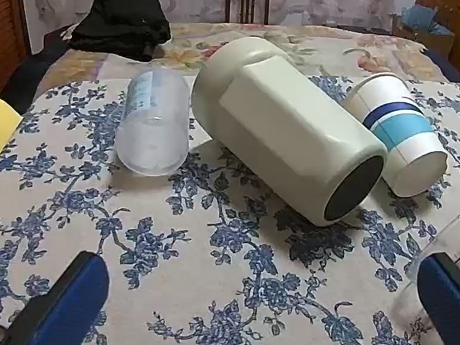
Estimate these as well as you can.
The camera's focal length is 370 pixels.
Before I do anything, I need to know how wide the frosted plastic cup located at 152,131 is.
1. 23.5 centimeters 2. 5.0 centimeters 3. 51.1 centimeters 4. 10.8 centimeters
2
